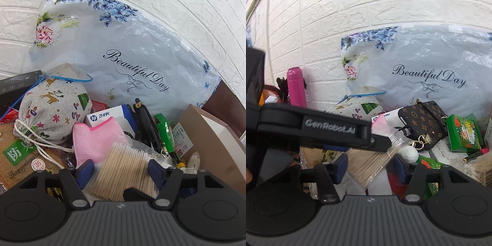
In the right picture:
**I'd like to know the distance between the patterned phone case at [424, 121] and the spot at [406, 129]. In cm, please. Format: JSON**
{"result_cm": 3.9}

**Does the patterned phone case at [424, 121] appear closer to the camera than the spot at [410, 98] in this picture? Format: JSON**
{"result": true}

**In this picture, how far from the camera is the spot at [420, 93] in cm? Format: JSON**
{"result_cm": 30.9}

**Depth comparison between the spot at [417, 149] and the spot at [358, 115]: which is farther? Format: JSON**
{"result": "spot at [358, 115]"}

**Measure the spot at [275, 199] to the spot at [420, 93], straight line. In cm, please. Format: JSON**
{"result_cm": 32.6}

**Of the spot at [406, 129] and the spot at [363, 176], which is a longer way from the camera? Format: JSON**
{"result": "spot at [406, 129]"}

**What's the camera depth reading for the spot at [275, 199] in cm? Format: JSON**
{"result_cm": 4.8}

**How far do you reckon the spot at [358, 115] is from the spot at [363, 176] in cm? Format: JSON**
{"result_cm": 13.6}

